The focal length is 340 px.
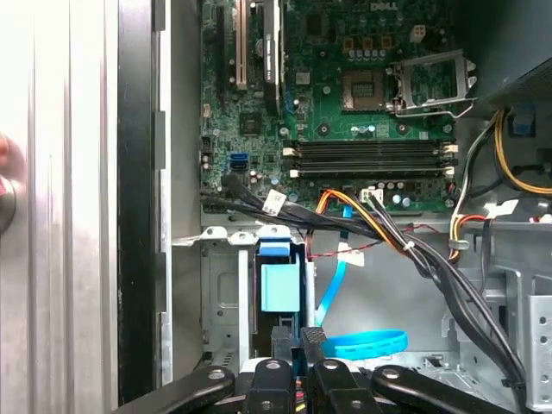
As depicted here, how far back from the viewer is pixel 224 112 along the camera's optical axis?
1.100ft

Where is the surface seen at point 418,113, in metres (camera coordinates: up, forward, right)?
(0.093, 0.326, 0.139)

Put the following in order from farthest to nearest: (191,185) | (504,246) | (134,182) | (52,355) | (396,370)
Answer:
(52,355), (191,185), (504,246), (134,182), (396,370)

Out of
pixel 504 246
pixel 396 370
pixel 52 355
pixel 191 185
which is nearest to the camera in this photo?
pixel 396 370

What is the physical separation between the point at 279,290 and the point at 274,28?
0.200 m

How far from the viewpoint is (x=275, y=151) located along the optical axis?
333 mm

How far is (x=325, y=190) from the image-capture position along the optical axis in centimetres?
29.9

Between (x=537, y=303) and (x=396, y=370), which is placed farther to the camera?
(x=537, y=303)

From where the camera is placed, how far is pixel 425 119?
1.072 ft

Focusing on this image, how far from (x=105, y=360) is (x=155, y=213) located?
0.850 ft

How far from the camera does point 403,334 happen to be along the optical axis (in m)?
0.211

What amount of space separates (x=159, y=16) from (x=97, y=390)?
1.181 ft

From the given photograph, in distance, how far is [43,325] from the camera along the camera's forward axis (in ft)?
1.175

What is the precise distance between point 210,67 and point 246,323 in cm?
25.6

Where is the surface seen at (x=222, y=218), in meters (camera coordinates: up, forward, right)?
(-0.008, 0.345, -0.051)

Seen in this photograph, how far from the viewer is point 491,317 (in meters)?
0.229

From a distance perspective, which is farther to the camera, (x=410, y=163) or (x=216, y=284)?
(x=216, y=284)

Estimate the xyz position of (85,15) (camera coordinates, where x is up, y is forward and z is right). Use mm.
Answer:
(211, 367, -204)

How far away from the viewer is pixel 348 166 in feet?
1.055

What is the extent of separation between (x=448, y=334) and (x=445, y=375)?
0.145 ft

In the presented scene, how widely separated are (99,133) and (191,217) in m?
0.154

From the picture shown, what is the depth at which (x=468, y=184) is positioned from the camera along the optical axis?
0.320 meters

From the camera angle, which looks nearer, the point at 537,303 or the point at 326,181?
the point at 537,303
